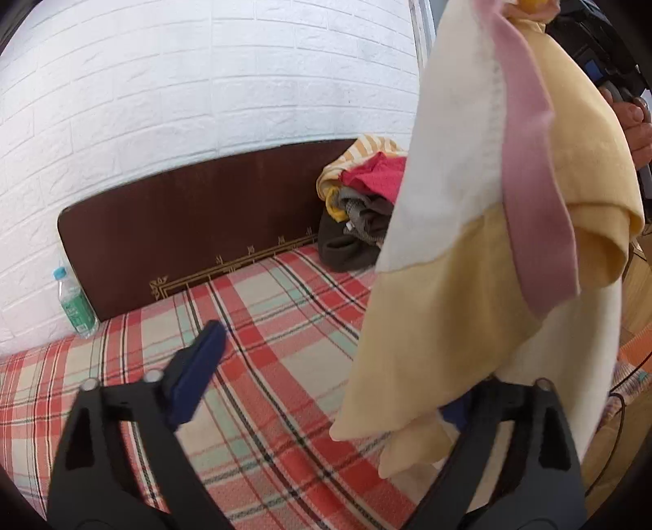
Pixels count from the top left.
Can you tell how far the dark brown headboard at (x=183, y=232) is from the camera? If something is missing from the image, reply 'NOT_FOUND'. 44.0 cm.
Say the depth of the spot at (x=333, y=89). 52.5 cm.
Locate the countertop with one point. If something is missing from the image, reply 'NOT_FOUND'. NOT_FOUND
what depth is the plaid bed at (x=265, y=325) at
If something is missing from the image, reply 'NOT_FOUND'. 38.0 cm.
